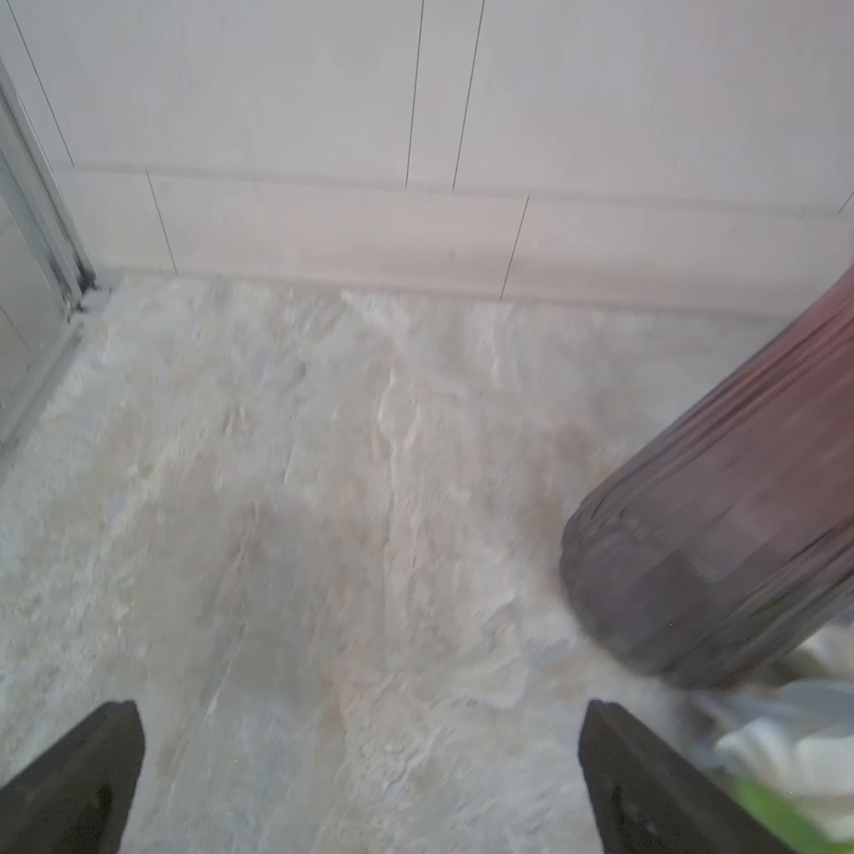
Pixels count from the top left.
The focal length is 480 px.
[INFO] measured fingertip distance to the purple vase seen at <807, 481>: 15.4 cm
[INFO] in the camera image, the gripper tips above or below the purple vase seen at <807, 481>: below
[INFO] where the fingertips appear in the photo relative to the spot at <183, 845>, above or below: above
